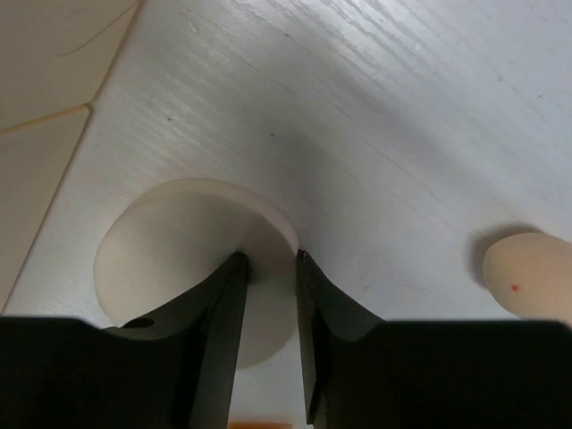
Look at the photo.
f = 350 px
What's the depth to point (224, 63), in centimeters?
11.5

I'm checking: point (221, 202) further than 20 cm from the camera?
Nope.

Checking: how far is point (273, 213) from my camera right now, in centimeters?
13.8

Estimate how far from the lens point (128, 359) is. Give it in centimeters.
4.4

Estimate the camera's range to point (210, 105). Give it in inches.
4.8

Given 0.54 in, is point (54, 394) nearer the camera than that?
Nope.

